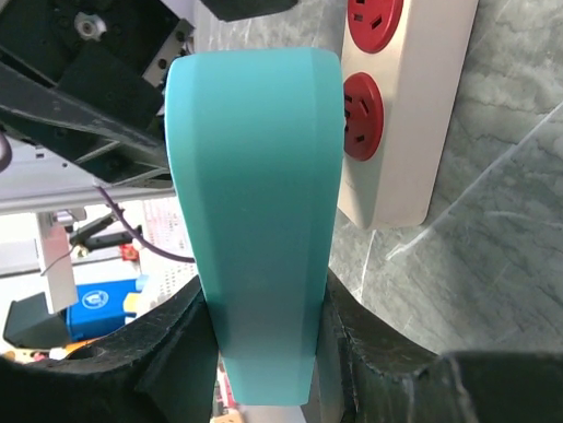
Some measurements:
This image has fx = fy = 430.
> What distance separates pixel [292, 357] from the camera? Report lengths in centimeters.
The depth is 12.7 cm.
> Measured from the camera, is pixel [214, 86] farther than pixel [403, 230]? Reply YES or NO.
NO
> what depth is pixel [534, 109] at
Report lengths in centimeters.
Its depth is about 13.7 cm.
> So how far away from us is pixel [0, 306] in this picture? Report lengths in centimeters.
Approximately 306.3 cm.
> Check which of pixel [280, 327] and pixel [276, 70] is farther from the camera.
Pixel [280, 327] is further away.
